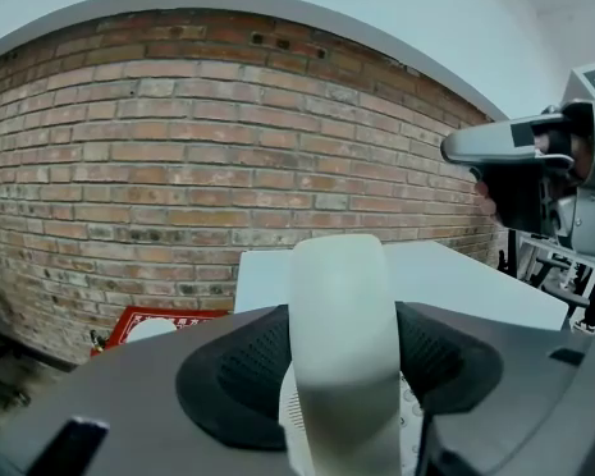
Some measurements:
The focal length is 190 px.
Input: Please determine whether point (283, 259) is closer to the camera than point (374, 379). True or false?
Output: False
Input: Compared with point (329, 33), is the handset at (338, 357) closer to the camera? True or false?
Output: True
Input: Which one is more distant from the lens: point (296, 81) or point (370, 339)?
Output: Point (296, 81)
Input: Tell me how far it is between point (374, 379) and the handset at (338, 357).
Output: 2.0 cm
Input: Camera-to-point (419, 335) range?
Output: 6.6 cm
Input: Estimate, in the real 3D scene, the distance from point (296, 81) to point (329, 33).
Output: 20.9 cm
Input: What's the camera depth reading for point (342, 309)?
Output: 7.9 cm
